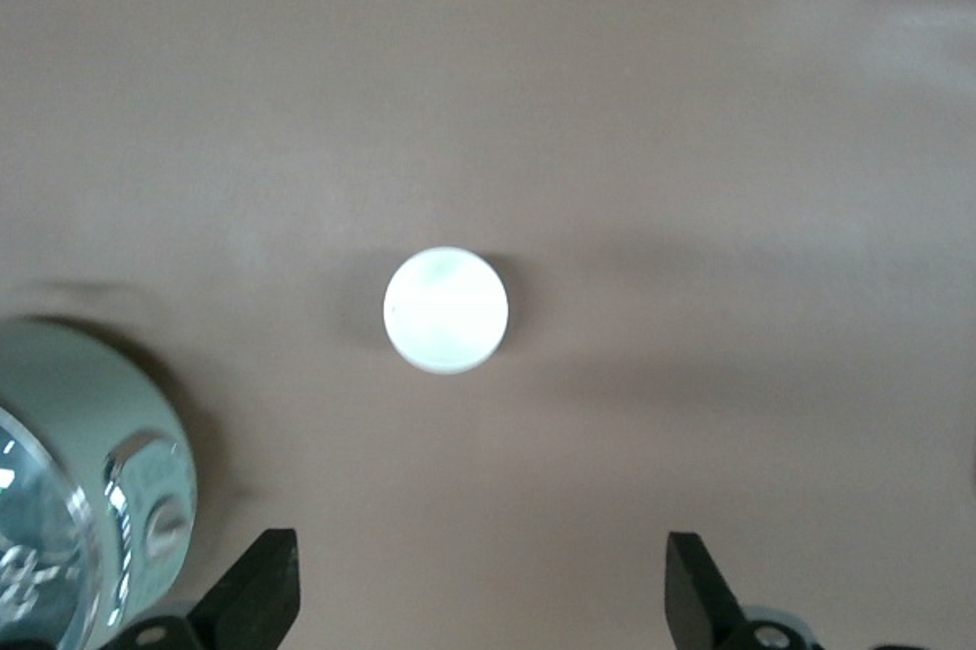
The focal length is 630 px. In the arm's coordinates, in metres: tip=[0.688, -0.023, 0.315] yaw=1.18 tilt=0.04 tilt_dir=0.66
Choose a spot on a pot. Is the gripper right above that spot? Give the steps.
Pot: at (83, 470)
Spot straight below the gripper: (492, 364)
Error right in the image ~ -0.236 m
Error up in the image ~ -0.036 m
Image right, in the arm's axes = (cos(yaw), sin(yaw)) = (cos(1.18), sin(1.18)) = (0.381, 0.925)
Image up, in the arm's axes = (-sin(yaw), cos(yaw)) = (-0.925, 0.381)
Move = error right * image right + error up * image up = -0.236 * (0.381, 0.925) + (-0.036) * (-0.925, 0.381) = (-0.057, -0.232) m
Target = tip + move = (0.688, -0.023) + (-0.057, -0.232) = (0.631, -0.255) m
Distance to move = sqrt((-0.057)**2 + (-0.232)**2) = 0.239 m
Lined up (within 0.02 m)? 0.239 >= 0.02, so no
